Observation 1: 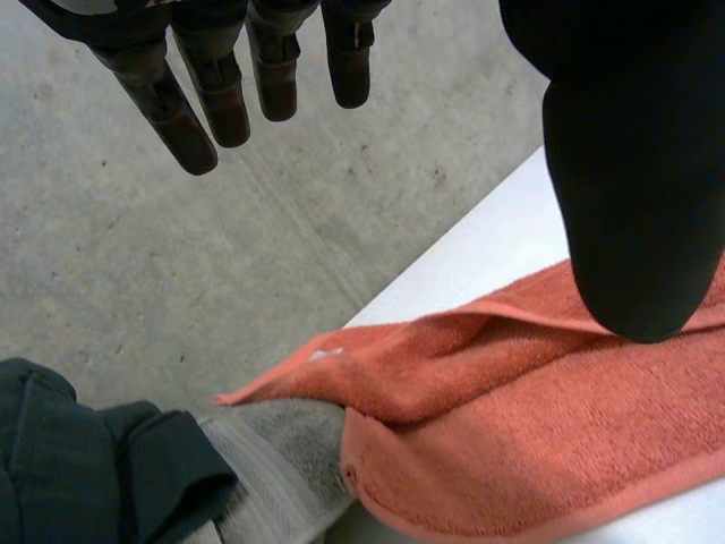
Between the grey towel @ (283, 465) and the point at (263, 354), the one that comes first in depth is the grey towel @ (283, 465).
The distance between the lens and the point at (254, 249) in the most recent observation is 54.0 centimetres.
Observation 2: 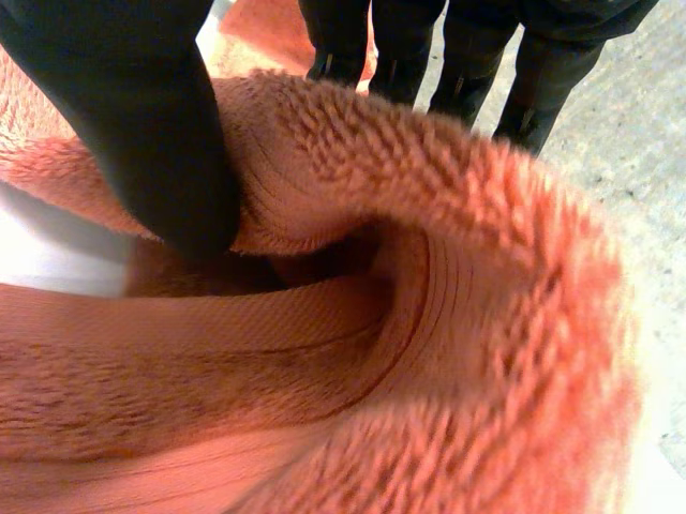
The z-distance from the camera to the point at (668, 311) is 50.8 centimetres.
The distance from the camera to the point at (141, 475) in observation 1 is 24.5 centimetres.
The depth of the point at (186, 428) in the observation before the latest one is 28.3 centimetres.
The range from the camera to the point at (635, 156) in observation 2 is 52.3 centimetres.
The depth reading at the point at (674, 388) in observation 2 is 50.8 centimetres.
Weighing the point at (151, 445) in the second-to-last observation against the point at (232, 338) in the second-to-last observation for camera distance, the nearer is the point at (151, 445) in the second-to-last observation.
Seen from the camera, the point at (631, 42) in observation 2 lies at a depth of 52.3 centimetres.
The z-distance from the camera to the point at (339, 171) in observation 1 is 58.3 centimetres.
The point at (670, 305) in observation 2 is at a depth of 50.7 centimetres.
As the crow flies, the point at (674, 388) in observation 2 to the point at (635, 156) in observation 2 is 28.8 centimetres.
